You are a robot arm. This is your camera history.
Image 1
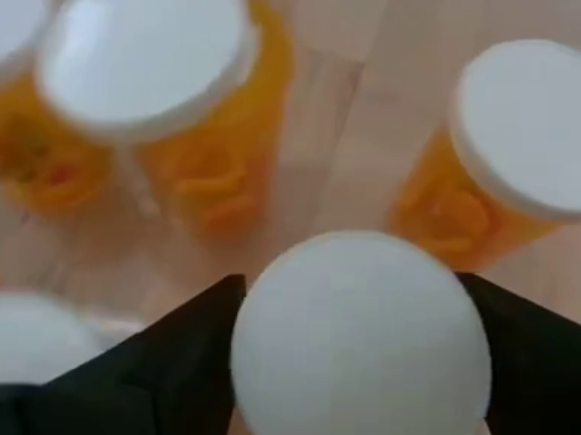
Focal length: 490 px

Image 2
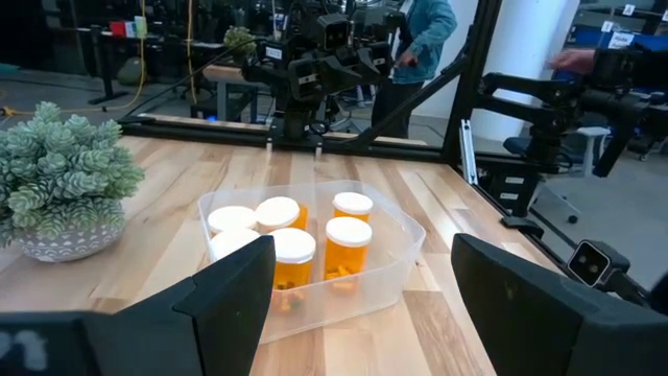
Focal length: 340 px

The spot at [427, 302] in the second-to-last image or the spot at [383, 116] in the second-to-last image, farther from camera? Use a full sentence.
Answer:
Ranking the spot at [427, 302] in the second-to-last image and the spot at [383, 116] in the second-to-last image by depth, the farther comes out as the spot at [383, 116] in the second-to-last image.
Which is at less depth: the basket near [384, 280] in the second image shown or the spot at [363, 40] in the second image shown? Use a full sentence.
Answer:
Of the basket near [384, 280] in the second image shown and the spot at [363, 40] in the second image shown, nearest the camera position is the basket near [384, 280] in the second image shown.
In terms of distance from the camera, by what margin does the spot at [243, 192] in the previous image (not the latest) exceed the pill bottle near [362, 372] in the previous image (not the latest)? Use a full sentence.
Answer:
Depth-wise, the spot at [243, 192] in the previous image (not the latest) exceeds the pill bottle near [362, 372] in the previous image (not the latest) by 2.5 in.
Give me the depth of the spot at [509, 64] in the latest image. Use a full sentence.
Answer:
Along the camera's viewing axis, the spot at [509, 64] in the latest image is 139.6 in out.
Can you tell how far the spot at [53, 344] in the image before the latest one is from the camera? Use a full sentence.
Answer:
In camera coordinates, the spot at [53, 344] in the image before the latest one has a depth of 3.1 in.
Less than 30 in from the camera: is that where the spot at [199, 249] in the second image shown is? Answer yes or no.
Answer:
yes
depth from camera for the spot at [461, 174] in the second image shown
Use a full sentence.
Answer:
The z-distance from the camera to the spot at [461, 174] in the second image shown is 29.6 in.
